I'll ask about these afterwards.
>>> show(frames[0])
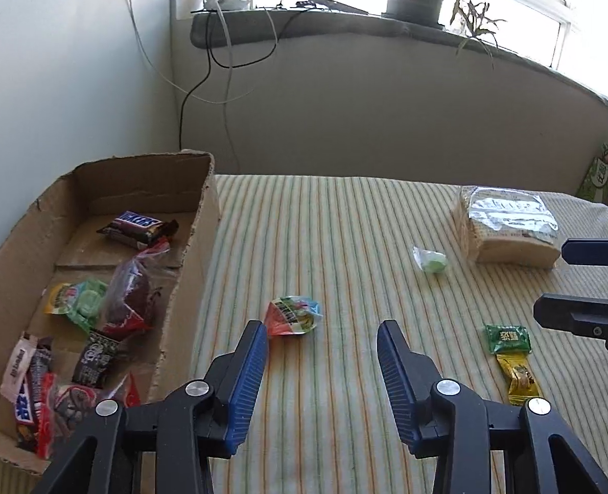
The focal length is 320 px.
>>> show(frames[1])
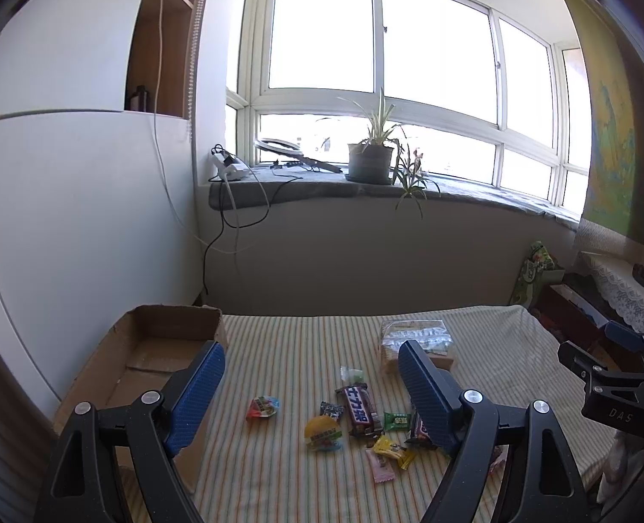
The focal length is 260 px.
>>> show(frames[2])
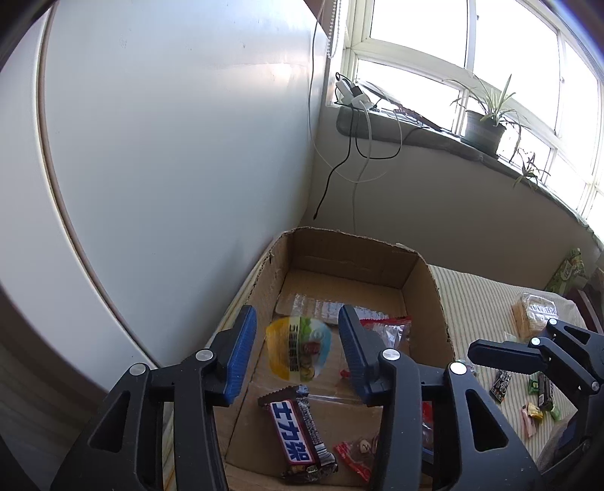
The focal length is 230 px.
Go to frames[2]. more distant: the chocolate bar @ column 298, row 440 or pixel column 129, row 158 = The chocolate bar @ column 298, row 440
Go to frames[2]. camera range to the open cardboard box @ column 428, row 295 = 21.5 centimetres
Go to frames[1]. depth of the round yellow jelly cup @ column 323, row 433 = 23.2 centimetres
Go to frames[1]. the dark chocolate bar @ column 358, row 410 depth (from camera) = 26.4 centimetres
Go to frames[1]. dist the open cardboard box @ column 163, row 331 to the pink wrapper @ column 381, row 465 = 36.9 centimetres
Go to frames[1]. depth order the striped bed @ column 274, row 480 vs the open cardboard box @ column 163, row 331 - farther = The open cardboard box
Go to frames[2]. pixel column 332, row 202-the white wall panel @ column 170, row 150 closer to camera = The white wall panel @ column 170, row 150
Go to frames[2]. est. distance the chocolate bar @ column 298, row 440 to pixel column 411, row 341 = 15.8 centimetres
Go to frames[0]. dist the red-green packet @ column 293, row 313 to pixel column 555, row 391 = 20.3 centimetres
